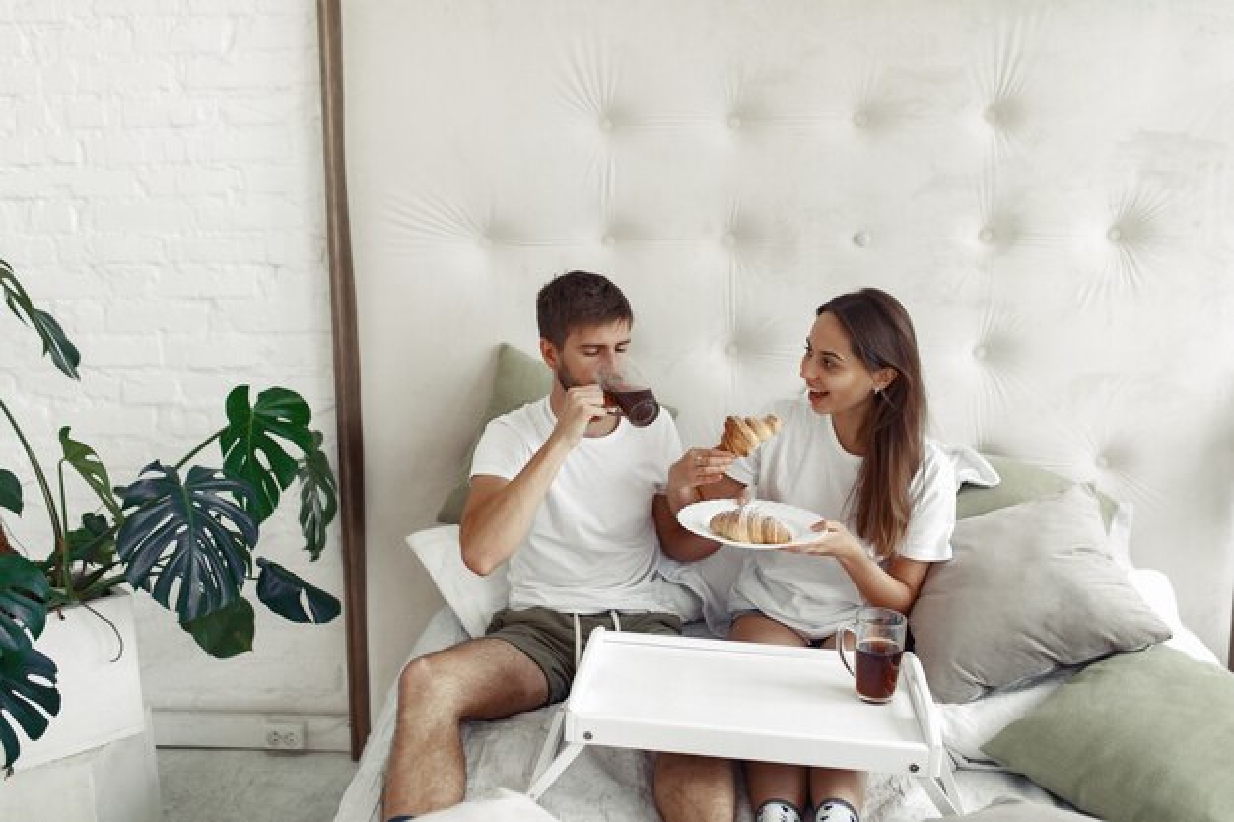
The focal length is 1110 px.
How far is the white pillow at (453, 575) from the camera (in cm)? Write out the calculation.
Edge pixels: (415, 532), (483, 635)
Physical size ≈ 22.8 cm
Size in pixels = sqrt((483 - 415)^2 + (635 - 532)^2) = 123 px
Distance = focal length * physical size / size in pixels = 1110 * 22.8 / 123 = 205.8 cm
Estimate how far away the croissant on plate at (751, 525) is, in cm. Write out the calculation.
Edge pixels: (709, 522), (792, 536)
Physical size ≈ 12.6 cm
Size in pixels = sqrt((792 - 709)^2 + (536 - 522)^2) = 84 px
Distance = focal length * physical size / size in pixels = 1110 * 12.6 / 84 = 166.5 cm
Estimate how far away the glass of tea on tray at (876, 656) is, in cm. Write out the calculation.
Edge pixels: (871, 607), (872, 703)
Physical size ≈ 12.7 cm
Size in pixels = sqrt((872 - 871)^2 + (703 - 607)^2) = 96 px
Distance = focal length * physical size / size in pixels = 1110 * 12.7 / 96 = 146.8 cm
